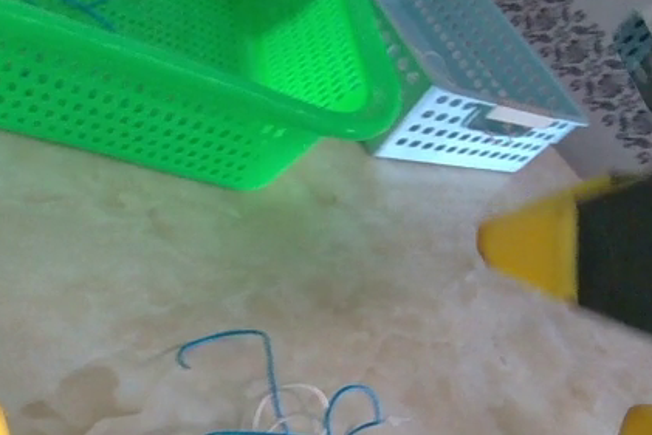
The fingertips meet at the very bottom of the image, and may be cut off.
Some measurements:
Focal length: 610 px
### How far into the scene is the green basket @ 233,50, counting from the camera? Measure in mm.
About 461 mm

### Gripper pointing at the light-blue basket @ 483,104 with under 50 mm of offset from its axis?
No

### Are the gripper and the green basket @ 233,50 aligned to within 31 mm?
No

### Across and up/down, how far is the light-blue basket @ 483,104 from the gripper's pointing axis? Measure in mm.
125 mm right, 53 mm down

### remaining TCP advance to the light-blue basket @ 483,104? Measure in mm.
About 363 mm

